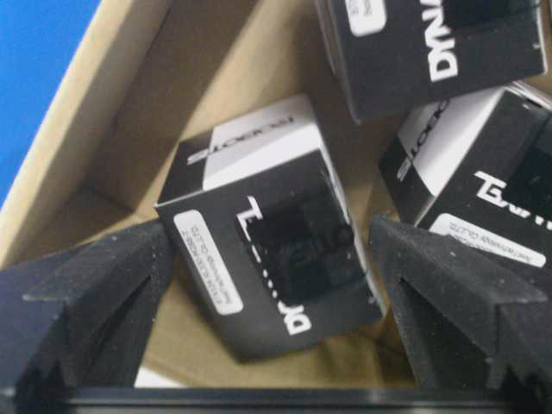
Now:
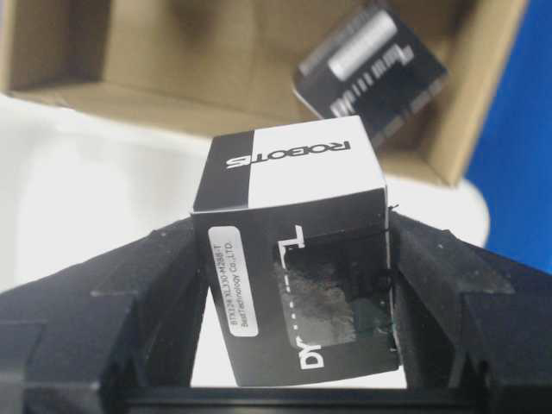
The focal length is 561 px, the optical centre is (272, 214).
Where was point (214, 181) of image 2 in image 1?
moved
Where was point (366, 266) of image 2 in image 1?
moved
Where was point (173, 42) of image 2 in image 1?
hidden
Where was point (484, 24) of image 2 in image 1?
out of view
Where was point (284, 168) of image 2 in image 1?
moved
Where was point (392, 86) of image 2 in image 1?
out of view
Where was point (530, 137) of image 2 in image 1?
out of view
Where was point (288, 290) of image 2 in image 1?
moved
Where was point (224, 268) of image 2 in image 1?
moved
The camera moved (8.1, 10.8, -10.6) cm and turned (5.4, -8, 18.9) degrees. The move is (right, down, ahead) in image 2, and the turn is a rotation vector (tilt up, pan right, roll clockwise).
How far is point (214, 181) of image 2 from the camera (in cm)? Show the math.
Same point in image 1: it moved, so can't triangulate
Depth ≈ 14.3 cm
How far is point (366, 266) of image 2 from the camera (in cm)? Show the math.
Same point in image 1: it moved, so can't triangulate
Depth ≈ 13.6 cm
